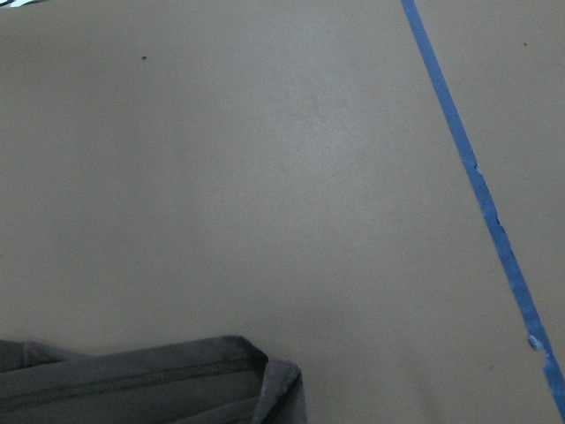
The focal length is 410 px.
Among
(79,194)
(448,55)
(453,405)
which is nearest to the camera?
(453,405)

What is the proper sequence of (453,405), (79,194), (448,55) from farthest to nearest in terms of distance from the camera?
(448,55)
(79,194)
(453,405)

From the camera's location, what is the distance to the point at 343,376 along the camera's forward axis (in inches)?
9.61

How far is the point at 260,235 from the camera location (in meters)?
0.27

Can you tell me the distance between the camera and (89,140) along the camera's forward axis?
300 millimetres

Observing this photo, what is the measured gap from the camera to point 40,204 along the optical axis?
0.28 metres

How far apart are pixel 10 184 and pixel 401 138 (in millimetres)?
282

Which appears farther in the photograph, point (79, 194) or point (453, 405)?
point (79, 194)

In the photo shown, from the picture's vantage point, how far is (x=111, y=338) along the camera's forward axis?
0.26 m

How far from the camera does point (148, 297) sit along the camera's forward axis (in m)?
0.26

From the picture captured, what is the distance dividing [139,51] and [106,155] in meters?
0.09

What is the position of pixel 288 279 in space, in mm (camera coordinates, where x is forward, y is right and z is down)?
(264, 3, 45)

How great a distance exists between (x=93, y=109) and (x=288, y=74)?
0.15 meters

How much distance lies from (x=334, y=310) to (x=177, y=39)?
241 mm

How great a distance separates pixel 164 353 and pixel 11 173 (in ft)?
0.57

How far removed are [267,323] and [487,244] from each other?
0.500 feet

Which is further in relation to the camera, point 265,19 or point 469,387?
point 265,19

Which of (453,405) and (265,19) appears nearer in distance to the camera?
(453,405)

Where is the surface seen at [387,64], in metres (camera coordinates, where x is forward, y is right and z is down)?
(0.313, 0.080, -0.113)

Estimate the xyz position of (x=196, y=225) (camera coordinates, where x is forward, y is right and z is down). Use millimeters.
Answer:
(277, -59, 10)

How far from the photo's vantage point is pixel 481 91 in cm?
30.4

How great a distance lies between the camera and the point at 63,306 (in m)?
0.26

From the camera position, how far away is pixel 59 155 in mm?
297
